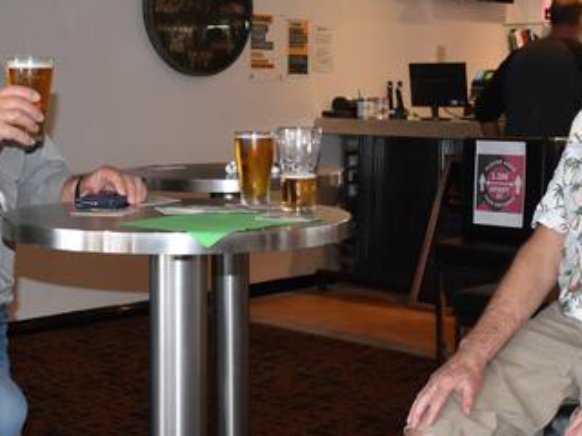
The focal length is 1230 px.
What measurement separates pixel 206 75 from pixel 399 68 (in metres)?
1.78

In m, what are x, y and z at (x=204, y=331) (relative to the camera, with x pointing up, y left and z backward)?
(-0.20, 0.15, -2.17)

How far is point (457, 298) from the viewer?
10.6ft

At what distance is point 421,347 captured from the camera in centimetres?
568

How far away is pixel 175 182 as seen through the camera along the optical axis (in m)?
3.28

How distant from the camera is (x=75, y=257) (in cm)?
627

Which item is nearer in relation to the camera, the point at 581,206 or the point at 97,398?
the point at 581,206

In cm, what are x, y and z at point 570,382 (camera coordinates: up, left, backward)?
(-31, -52, -229)

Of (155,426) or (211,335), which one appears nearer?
(155,426)

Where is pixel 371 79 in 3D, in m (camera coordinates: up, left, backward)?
(0.90, -0.53, -8.05)

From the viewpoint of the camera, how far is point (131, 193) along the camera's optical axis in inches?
97.1

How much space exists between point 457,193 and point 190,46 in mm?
1676

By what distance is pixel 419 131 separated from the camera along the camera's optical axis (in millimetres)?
6862

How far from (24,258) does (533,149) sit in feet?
9.31

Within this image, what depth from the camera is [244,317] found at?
9.78ft

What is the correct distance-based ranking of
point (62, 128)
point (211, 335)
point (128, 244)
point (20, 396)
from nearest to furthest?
1. point (128, 244)
2. point (20, 396)
3. point (211, 335)
4. point (62, 128)

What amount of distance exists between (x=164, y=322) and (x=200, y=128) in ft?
15.9

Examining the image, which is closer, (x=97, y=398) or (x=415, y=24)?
(x=97, y=398)

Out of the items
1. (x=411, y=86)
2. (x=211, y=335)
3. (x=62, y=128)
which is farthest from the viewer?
(x=411, y=86)

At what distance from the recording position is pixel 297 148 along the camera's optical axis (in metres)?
2.34

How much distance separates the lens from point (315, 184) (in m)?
2.30

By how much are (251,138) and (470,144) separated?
2.17 metres

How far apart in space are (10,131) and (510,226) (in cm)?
241
